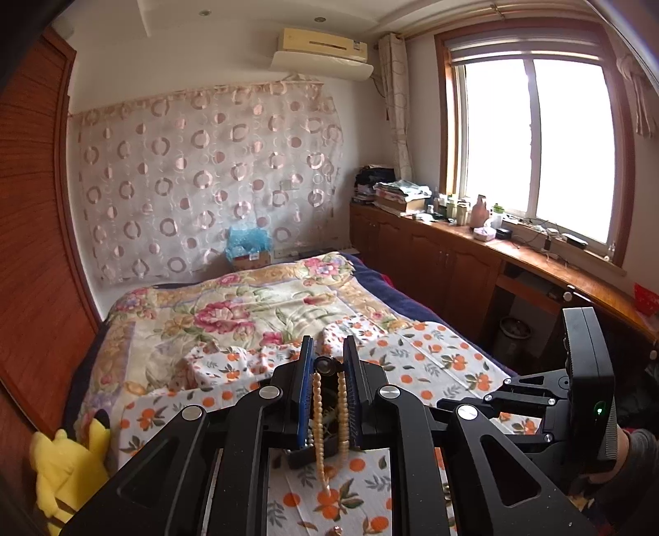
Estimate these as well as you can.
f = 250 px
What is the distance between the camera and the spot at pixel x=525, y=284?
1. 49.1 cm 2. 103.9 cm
2
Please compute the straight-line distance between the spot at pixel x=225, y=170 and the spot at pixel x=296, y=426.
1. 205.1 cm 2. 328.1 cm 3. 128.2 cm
1
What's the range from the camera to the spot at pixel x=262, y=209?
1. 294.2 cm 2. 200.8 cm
2
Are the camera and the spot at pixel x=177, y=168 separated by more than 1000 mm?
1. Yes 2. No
1
